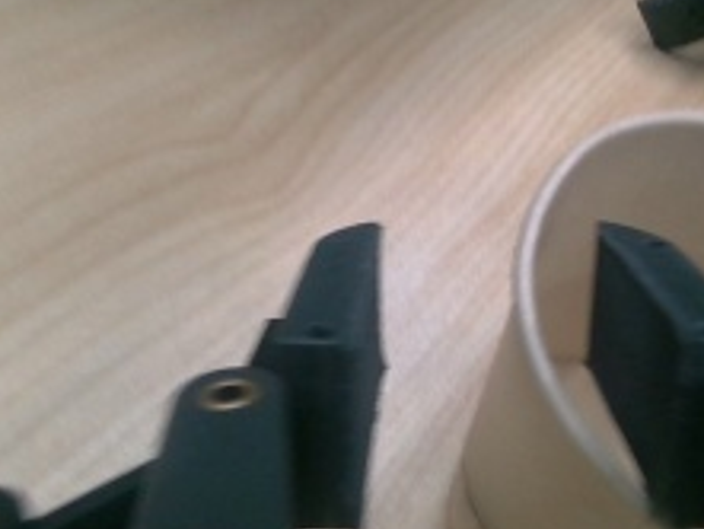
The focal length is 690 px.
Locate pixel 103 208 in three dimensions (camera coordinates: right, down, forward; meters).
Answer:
(-0.065, -0.015, 0.189)

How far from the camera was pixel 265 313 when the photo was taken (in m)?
0.177

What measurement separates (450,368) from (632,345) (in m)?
0.093

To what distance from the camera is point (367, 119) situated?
22.2 centimetres

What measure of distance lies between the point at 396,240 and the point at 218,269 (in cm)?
5.0

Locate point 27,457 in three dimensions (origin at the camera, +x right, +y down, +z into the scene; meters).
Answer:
(-0.067, 0.040, 0.151)

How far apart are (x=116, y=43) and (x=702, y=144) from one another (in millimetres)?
181

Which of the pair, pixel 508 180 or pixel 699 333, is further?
pixel 508 180

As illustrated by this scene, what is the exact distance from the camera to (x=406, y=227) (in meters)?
0.199

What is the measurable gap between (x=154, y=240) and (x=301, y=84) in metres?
0.076

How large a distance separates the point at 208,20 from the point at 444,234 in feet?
0.371

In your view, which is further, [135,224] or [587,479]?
[135,224]

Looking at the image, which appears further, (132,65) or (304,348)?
(132,65)

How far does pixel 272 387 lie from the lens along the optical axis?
0.072 m

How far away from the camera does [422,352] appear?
17.7cm

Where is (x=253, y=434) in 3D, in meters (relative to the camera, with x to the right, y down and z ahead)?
(-0.009, 0.016, 0.066)

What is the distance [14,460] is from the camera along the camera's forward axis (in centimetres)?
15.1

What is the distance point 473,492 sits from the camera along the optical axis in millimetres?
153

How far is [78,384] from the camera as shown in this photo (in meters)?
0.161

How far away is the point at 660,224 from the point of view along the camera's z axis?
126 mm

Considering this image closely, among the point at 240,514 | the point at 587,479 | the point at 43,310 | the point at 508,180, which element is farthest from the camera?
the point at 508,180

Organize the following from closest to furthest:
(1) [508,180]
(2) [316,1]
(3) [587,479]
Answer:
1. (3) [587,479]
2. (1) [508,180]
3. (2) [316,1]

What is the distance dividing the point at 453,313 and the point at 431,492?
0.048 m
